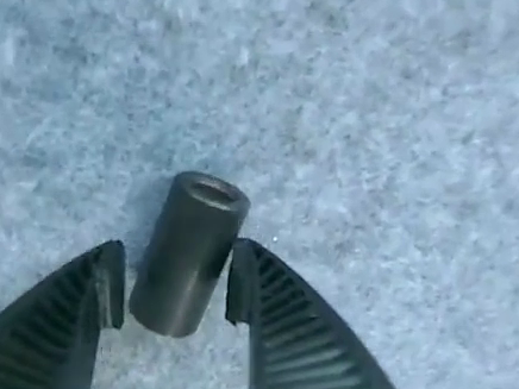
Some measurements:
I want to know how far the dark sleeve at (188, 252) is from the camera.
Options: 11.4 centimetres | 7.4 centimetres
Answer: 11.4 centimetres
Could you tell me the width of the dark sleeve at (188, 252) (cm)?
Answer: 1.7 centimetres
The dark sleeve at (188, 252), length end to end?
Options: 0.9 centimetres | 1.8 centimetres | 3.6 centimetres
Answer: 3.6 centimetres
